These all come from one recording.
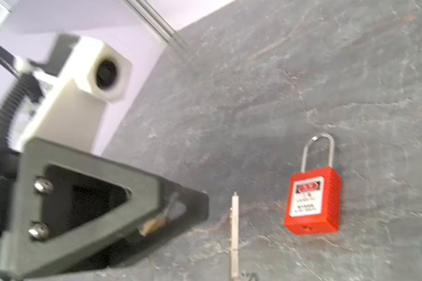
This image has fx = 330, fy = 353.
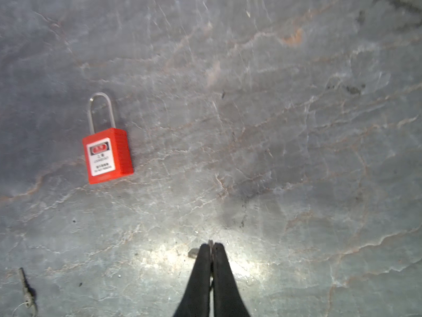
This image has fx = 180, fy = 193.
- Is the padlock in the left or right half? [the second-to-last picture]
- Right
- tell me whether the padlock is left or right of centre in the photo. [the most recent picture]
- Left
